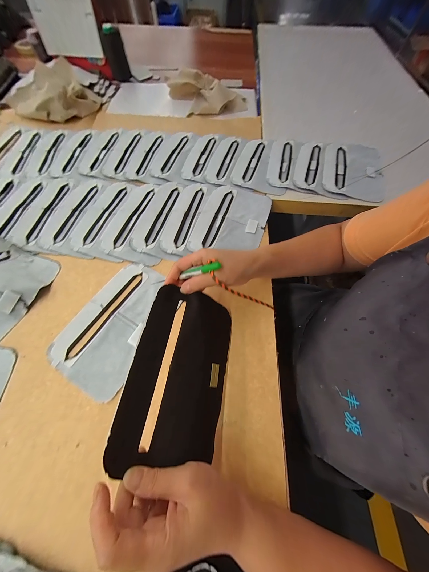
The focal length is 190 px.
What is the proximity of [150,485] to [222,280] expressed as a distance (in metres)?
0.21

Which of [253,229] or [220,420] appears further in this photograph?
[253,229]

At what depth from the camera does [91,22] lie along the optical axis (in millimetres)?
523

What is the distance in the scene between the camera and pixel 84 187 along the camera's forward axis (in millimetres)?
426

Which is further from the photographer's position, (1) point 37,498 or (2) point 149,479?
(1) point 37,498

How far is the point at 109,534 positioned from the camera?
5.23 inches

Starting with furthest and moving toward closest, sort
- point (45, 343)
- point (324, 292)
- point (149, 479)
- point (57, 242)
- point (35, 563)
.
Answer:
point (324, 292), point (57, 242), point (45, 343), point (35, 563), point (149, 479)

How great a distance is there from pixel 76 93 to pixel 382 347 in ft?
2.75

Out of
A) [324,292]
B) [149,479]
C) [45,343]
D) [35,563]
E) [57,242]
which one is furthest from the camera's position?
[324,292]

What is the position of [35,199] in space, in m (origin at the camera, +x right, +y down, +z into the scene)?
(-0.375, -0.181, 0.403)

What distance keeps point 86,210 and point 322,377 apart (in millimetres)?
508

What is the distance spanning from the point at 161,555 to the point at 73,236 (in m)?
0.44

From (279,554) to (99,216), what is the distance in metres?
0.52

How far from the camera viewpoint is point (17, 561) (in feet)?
0.63

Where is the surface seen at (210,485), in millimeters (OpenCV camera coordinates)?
(-3, 175, 169)

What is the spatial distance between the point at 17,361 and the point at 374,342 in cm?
46.2

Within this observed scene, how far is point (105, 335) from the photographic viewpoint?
0.962ft

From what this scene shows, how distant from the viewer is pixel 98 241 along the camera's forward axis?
1.202 feet

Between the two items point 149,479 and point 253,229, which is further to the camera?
point 253,229

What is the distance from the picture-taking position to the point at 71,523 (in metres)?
0.20

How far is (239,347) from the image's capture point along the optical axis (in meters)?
0.29

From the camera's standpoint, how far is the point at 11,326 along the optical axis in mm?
296

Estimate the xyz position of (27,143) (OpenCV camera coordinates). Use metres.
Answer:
(-0.464, -0.354, 0.476)
